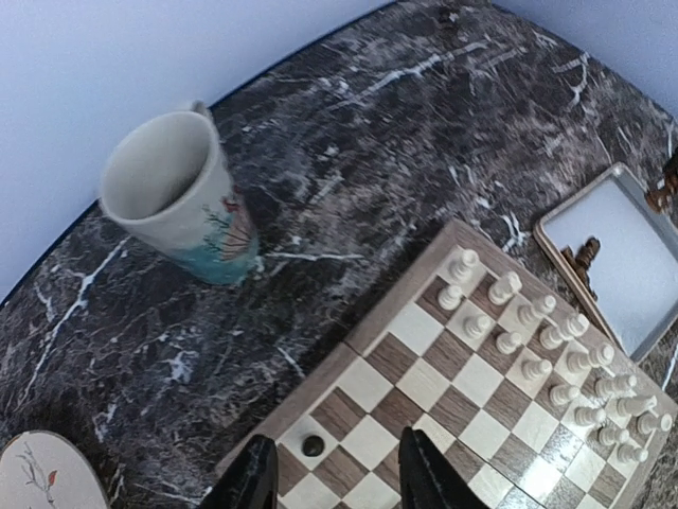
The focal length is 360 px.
**How far from the camera would you say the spot at (542, 356) is? Use mm.**
Looks like 243 mm.

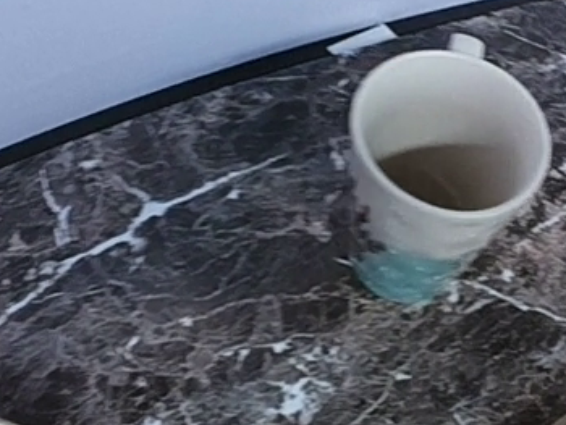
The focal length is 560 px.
**How far from the camera would you say the spot at (358, 36) is? Use mm.**
Looks like 467 mm.

